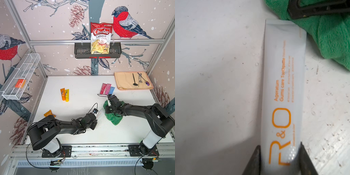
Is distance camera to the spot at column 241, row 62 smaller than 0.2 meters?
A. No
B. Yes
B.
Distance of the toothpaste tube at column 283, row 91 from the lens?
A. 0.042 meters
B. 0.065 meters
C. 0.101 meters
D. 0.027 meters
C.
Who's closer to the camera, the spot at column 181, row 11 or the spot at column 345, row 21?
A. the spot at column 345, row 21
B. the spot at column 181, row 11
A.
